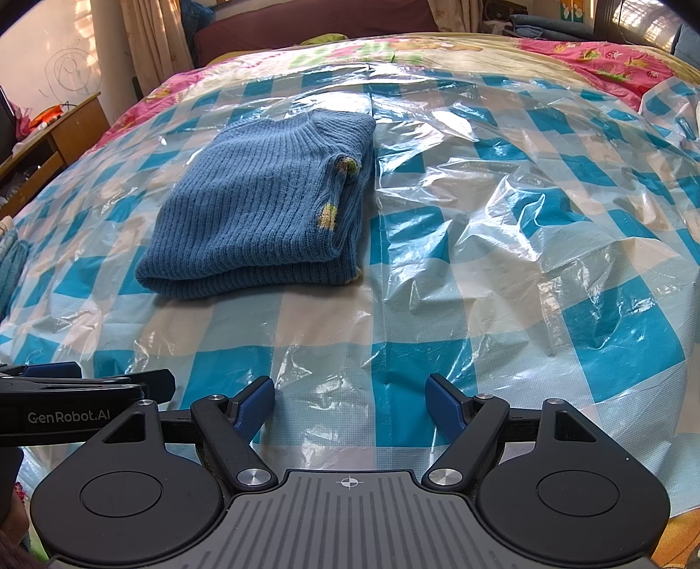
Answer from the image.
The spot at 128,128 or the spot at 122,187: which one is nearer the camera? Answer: spot at 122,187
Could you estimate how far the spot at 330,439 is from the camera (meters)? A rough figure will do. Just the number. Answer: 0.15
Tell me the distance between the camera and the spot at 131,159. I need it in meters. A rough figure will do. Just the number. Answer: 0.40
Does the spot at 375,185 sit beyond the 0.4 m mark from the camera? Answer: no
